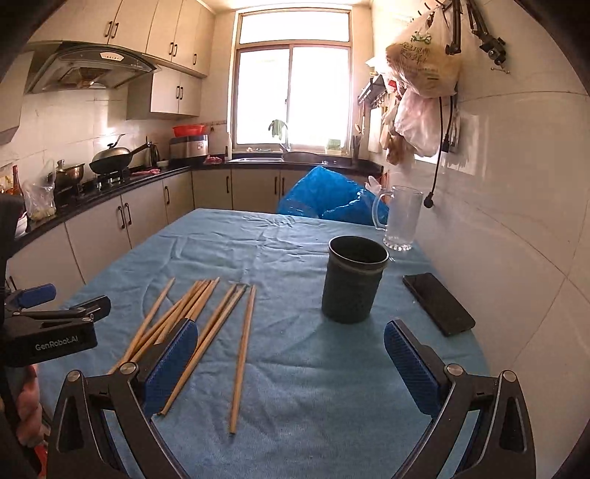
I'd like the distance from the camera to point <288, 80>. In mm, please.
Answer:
About 1671 mm.
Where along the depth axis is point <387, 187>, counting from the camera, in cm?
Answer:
Depth: 125.3 cm.
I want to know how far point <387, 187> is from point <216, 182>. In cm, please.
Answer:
Around 121.3 cm, point to point.
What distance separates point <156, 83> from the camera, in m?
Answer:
Close to 1.113 m.
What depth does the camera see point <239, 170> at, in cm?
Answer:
I'd estimate 153.6 cm.
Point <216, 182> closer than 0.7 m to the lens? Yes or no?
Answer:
no
